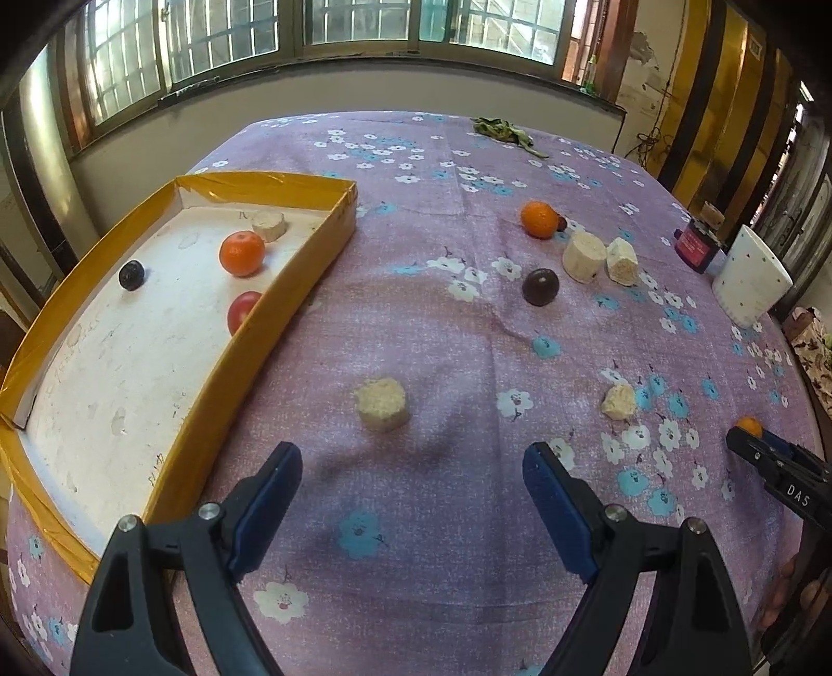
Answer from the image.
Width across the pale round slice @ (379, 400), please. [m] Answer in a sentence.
The pale round slice @ (379, 400) is approximately 0.024 m in width.

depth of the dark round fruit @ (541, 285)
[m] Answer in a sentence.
The dark round fruit @ (541, 285) sits 0.202 m from the camera.

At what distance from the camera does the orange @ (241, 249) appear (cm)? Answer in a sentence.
In this image, the depth of the orange @ (241, 249) is roughly 19.3 cm.

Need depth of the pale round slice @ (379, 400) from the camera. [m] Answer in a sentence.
Seen from the camera, the pale round slice @ (379, 400) lies at a depth of 0.150 m.

